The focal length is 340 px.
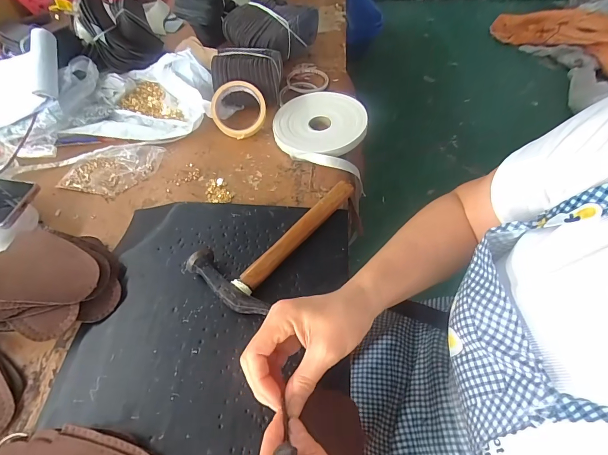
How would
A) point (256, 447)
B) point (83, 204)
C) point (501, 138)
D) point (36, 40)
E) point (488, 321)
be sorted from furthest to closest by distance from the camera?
point (501, 138) → point (36, 40) → point (83, 204) → point (256, 447) → point (488, 321)

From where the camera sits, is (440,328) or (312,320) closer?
(312,320)

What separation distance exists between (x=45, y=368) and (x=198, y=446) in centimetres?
20.6

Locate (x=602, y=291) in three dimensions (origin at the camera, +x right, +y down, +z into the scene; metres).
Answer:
(0.189, 0.041, 0.214)

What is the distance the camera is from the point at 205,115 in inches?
23.31

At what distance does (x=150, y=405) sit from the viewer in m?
0.342

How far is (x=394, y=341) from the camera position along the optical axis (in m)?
0.480

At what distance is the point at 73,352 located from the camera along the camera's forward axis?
1.233 ft

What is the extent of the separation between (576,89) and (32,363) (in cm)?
242.7

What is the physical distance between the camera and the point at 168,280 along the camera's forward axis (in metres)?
0.422

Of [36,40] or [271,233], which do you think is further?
[36,40]

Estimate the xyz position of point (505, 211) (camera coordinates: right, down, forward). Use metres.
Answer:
(0.189, -0.015, 0.316)

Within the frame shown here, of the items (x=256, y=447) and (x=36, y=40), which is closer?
(x=256, y=447)

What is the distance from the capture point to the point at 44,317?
14.67 inches

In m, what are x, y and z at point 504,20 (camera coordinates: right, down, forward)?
(1.319, -1.364, 2.215)

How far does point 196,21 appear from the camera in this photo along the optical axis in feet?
2.410

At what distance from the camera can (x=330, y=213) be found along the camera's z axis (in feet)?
1.515

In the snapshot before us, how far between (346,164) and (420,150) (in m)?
1.188

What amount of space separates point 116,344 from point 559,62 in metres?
2.513

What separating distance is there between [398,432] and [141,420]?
0.975 ft

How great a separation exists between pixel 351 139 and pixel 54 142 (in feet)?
1.683

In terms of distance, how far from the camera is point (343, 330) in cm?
28.6

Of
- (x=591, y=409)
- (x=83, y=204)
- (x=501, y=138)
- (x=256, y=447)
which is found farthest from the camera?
(x=501, y=138)
